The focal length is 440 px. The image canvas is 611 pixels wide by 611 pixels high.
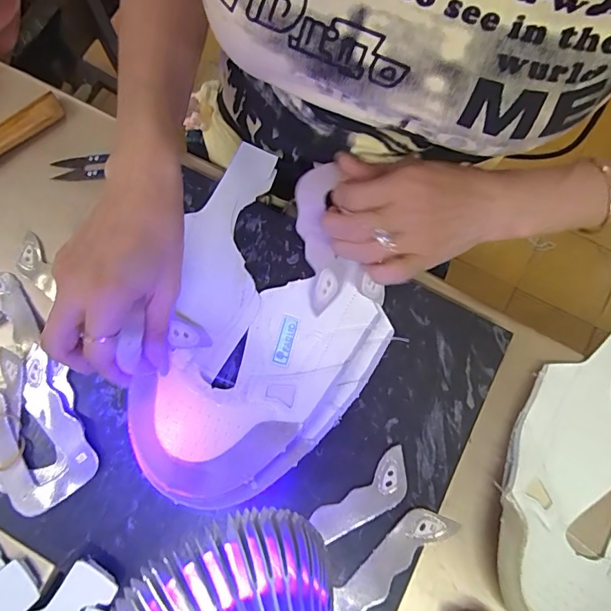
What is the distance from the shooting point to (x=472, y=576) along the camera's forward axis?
13.13 inches

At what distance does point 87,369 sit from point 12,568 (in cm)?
17.5

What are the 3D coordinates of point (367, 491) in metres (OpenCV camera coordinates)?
(0.042, 0.132, 0.321)

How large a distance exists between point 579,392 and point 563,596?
0.478 feet

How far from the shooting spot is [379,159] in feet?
1.101

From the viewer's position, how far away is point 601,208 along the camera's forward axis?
1.017 feet

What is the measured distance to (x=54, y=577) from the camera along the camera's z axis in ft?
1.033

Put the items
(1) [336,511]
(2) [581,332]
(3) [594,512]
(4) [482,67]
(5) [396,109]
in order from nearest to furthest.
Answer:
(4) [482,67] → (5) [396,109] → (1) [336,511] → (3) [594,512] → (2) [581,332]

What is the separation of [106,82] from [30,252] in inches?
35.16

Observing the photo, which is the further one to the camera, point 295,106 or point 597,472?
point 597,472

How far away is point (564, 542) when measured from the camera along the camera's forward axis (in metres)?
0.347

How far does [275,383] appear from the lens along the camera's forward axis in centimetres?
32.5

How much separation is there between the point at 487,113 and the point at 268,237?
0.181 metres

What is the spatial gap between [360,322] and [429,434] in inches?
3.74

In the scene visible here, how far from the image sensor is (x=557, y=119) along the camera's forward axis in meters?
0.224

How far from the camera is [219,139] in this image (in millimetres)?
428

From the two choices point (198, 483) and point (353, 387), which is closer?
point (198, 483)

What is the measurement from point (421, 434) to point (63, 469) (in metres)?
0.261

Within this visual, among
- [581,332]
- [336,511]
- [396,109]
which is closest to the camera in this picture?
[396,109]

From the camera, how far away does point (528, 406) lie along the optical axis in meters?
0.358

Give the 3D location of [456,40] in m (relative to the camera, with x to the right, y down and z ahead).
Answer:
(0.065, -0.116, 0.203)

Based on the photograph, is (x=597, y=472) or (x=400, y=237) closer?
(x=400, y=237)

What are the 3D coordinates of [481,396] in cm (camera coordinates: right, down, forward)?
(12.8, 6.8, 34.5)
